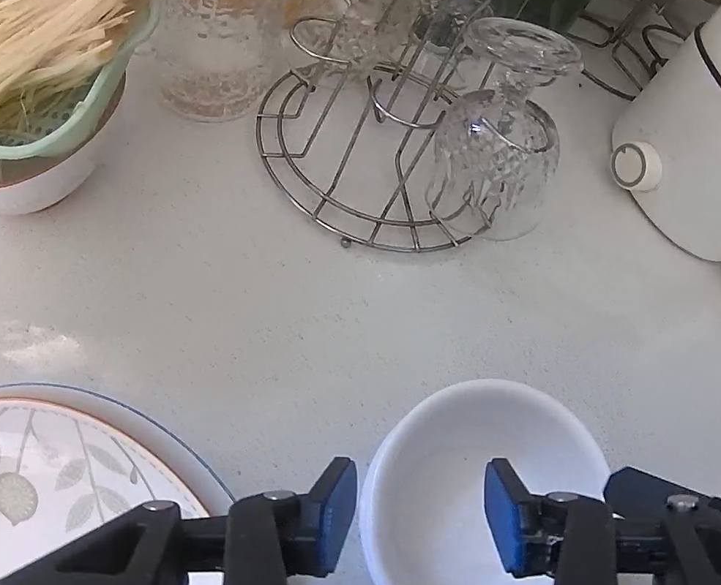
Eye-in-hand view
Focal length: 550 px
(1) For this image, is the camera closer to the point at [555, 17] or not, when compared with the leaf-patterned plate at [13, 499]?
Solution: No.
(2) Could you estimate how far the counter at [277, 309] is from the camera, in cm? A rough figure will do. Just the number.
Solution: 29
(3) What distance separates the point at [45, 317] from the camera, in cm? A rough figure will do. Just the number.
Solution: 26
